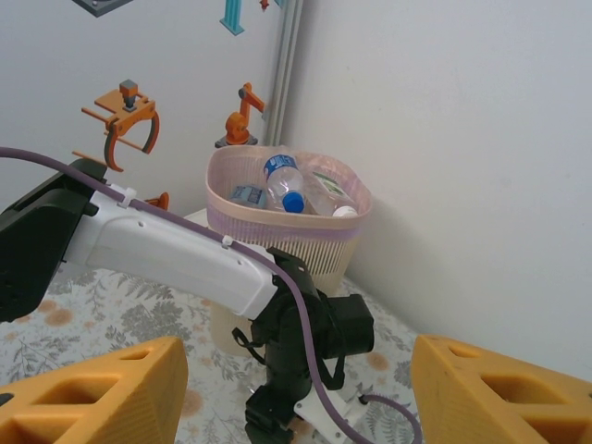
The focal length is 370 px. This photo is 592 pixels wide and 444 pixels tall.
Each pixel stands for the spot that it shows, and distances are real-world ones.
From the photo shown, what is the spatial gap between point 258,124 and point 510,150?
0.582 meters

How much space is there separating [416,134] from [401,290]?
343mm

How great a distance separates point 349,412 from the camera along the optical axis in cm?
48.1

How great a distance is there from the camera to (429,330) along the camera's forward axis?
0.770 meters

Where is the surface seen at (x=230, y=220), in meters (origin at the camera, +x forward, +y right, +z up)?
(0.479, -0.087, 0.001)

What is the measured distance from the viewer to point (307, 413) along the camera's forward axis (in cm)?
42.7

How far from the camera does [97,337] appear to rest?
1.995 feet

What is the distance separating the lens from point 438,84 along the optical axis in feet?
2.187

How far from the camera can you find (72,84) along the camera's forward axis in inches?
24.90

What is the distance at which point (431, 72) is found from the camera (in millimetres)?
673

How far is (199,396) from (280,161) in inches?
15.12

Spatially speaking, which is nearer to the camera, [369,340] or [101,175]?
[101,175]

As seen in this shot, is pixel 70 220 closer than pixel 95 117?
Yes

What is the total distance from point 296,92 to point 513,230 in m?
0.605

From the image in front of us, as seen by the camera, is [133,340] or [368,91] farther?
[368,91]

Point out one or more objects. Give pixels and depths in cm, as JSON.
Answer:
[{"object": "bin", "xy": [222, 185], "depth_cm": 65.6}]

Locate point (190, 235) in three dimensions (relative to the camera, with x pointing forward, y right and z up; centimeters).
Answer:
(32.4, -9.5, -1.3)

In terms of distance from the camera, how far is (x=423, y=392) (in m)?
0.088
